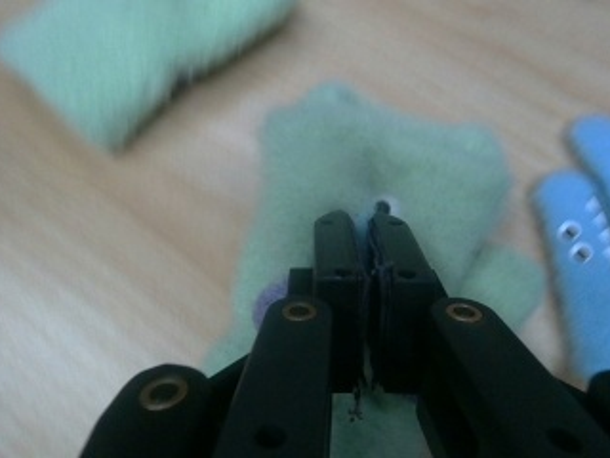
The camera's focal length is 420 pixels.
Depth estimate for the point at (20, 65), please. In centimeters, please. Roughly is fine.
14 centimeters
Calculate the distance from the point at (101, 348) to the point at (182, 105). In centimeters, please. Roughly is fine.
8 centimeters
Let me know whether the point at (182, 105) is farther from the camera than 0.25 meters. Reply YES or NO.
NO
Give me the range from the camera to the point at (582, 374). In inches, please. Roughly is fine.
4 inches
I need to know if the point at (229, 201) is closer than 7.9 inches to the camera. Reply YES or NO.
YES
